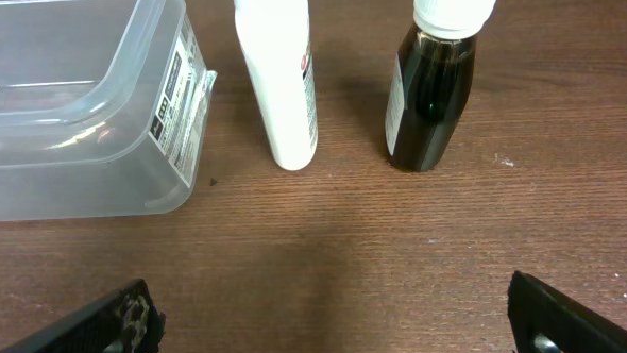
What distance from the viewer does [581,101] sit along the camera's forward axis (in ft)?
0.749

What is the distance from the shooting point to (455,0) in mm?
124

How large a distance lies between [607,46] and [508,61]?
0.248 feet

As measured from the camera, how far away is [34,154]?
0.455 feet

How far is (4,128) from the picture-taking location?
0.398 ft

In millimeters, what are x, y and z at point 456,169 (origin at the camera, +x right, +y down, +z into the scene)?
(87, -4, 209)

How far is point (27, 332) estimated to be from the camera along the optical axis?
0.180m

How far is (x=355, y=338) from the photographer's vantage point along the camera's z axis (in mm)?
168

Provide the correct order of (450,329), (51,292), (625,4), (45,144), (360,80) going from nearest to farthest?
1. (45,144)
2. (450,329)
3. (51,292)
4. (360,80)
5. (625,4)

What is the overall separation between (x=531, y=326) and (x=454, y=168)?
0.472 feet

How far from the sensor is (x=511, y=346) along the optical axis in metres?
0.085

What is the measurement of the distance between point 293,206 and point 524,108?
168mm

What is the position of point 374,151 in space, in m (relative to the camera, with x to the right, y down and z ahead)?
(0.039, -0.016, 0.220)

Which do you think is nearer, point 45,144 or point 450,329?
point 45,144

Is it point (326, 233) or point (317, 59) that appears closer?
point (326, 233)

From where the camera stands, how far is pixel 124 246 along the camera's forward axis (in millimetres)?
200

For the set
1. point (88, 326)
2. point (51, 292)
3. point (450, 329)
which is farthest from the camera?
point (51, 292)

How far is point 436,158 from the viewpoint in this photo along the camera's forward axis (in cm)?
19.8

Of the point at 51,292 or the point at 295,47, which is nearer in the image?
the point at 295,47

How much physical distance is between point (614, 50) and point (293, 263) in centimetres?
27.9

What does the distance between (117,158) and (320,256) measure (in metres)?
0.110

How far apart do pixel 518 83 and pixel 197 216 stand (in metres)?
0.235

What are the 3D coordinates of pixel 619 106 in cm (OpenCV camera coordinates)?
(20.3, -4.6, 22.4)
